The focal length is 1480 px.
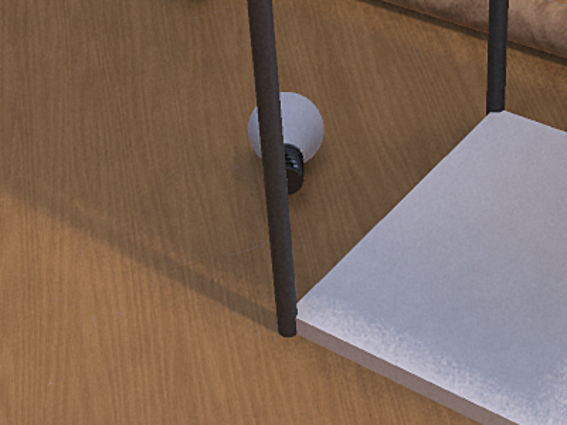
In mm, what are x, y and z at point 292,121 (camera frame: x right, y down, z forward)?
(4, -41, 669)

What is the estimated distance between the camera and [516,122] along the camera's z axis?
27.22 inches

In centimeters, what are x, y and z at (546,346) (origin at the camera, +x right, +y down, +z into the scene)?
(10.1, 5.2, 58.3)

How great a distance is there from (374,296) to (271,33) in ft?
0.47

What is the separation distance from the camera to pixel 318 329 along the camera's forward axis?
59.8 centimetres

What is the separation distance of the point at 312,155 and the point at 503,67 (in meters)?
0.10

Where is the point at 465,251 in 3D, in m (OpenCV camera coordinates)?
(0.076, 0.016, 0.627)

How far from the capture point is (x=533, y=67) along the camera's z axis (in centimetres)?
74.0

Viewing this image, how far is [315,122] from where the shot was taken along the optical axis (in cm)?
67.5

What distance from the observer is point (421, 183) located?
0.66 meters

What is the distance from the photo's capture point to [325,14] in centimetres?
78.9

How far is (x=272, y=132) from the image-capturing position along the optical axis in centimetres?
54.0

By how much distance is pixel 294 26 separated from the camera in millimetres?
783

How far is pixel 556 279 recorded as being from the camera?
0.61 m
